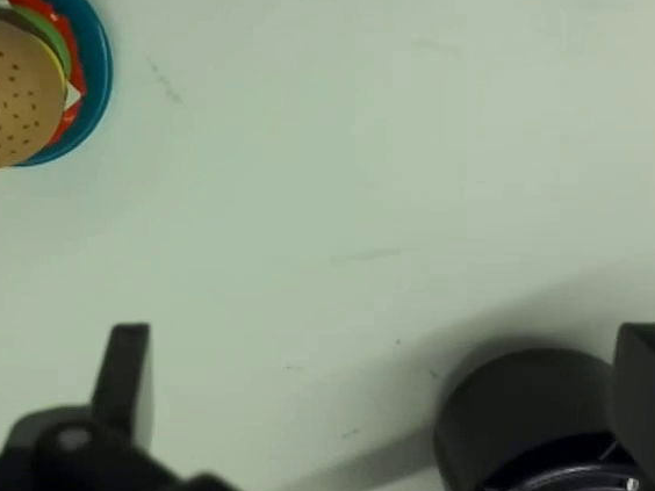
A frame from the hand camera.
Q: Report the depth value at the pot at [513, 408]. Give it in cm.
A: 41.8 cm
Q: So is point [276, 471] further from the camera than 20 cm, would you say? (Y/N)
A: Y
Q: Which sits further from the lens, point [126, 473] or point [264, 154]?
A: point [264, 154]
